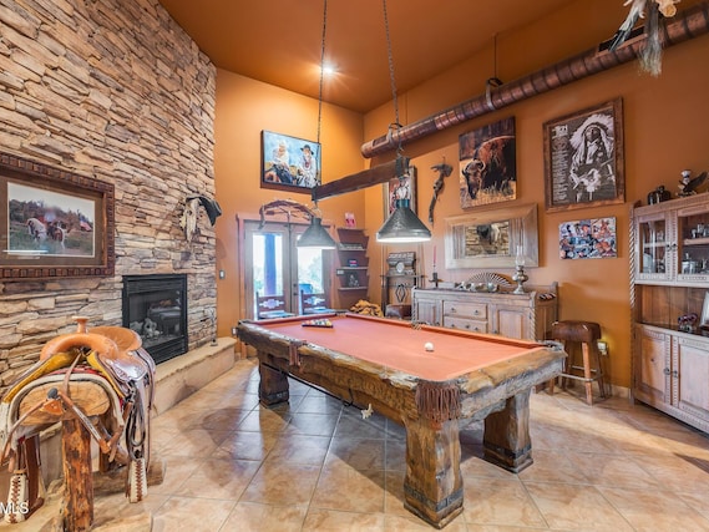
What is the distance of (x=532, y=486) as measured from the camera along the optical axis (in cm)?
221

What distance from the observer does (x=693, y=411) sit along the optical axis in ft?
9.48

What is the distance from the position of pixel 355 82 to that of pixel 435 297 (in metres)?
3.84

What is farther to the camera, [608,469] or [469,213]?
[469,213]

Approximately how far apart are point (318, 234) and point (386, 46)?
9.81 ft

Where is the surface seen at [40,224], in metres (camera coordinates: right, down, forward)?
(-2.40, -0.31, 2.41)

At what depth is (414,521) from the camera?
1.88 meters

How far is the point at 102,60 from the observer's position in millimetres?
2929

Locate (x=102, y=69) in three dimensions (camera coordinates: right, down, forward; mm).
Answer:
(-2317, -1808, 2931)

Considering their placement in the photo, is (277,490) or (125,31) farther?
(125,31)

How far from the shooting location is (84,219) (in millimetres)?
2784

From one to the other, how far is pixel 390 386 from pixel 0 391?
8.49ft

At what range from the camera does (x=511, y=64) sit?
15.0 feet

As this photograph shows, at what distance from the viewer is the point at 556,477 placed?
230 centimetres

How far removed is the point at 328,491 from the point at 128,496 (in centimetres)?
117

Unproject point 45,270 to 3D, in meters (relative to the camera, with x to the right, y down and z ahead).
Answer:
(-2.34, 0.04, 2.39)

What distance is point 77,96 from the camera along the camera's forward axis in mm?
2667

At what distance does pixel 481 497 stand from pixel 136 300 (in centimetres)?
357

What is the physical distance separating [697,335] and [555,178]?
2119 mm

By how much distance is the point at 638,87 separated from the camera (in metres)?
3.57

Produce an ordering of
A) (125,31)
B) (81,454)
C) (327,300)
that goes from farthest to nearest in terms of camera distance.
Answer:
(327,300)
(125,31)
(81,454)

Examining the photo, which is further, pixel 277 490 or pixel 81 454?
pixel 277 490

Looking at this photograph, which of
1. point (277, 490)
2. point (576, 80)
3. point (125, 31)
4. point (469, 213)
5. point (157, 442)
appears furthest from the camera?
point (469, 213)
